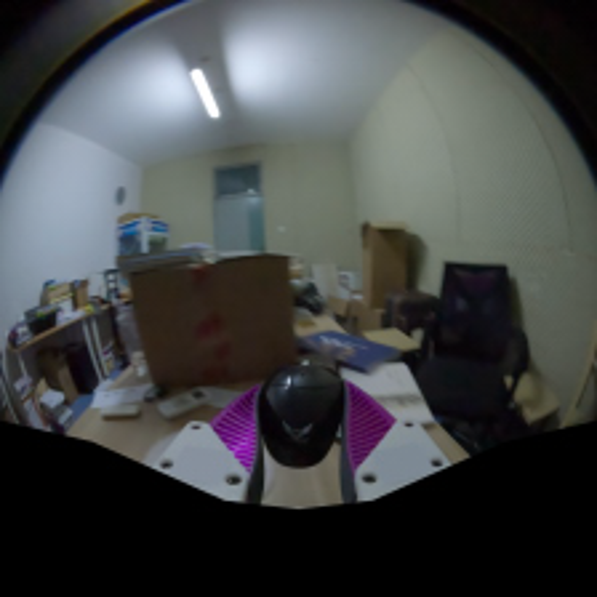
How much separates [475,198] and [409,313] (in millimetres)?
1060

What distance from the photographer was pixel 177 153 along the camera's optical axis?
335.5 centimetres

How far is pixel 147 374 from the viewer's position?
24.05 inches

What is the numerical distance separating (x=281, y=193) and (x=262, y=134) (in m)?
1.179

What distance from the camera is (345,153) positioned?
12.366 feet

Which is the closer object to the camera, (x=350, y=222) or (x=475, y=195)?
(x=475, y=195)

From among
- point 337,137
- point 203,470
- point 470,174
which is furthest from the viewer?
point 337,137

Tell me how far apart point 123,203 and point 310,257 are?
3677mm

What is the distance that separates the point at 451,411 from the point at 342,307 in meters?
2.179

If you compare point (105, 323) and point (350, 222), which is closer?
point (105, 323)

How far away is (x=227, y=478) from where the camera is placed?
6.1cm

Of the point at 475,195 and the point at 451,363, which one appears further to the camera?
the point at 475,195

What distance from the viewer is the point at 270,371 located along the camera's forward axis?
0.606 meters

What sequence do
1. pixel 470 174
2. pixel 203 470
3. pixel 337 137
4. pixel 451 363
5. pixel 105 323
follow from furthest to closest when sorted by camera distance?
pixel 337 137
pixel 105 323
pixel 470 174
pixel 451 363
pixel 203 470

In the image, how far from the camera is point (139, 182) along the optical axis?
11.475ft

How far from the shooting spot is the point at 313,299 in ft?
4.144

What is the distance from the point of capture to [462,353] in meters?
1.078

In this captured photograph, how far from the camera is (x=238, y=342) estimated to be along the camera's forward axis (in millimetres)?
568

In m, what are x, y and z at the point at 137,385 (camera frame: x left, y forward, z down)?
(0.487, 0.536, 0.263)

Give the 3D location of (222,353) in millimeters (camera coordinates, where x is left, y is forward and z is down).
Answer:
(194, 562, 141)

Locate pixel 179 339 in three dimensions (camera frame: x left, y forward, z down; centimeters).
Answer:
(30.0, 52.8, 10.5)

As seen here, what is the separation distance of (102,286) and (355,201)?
14.219ft

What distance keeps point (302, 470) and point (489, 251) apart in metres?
1.628
